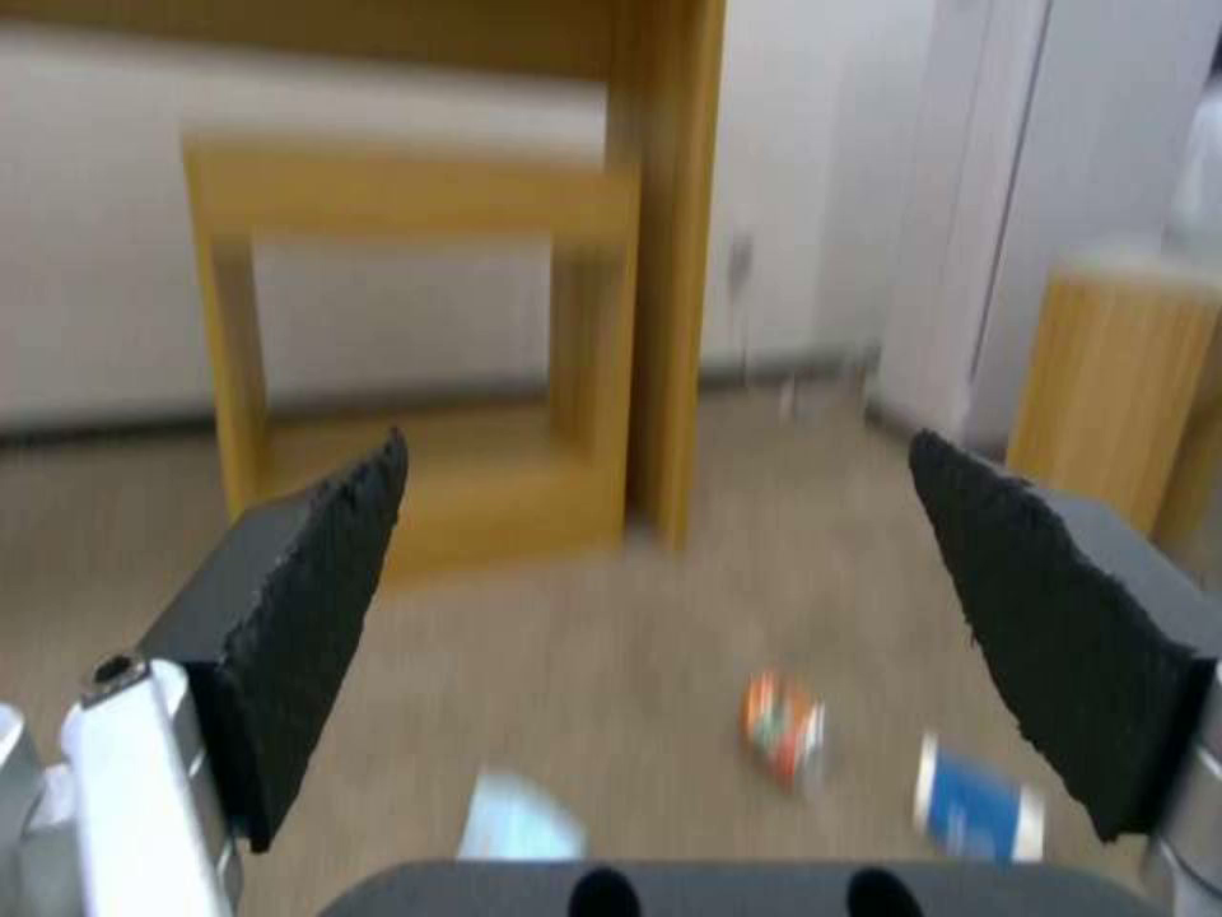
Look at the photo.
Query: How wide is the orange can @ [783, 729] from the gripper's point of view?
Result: Roughly 3.6in.
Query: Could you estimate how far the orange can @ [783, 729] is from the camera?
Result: Roughly 27.2in.
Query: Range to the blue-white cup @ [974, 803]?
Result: Roughly 24.4in.
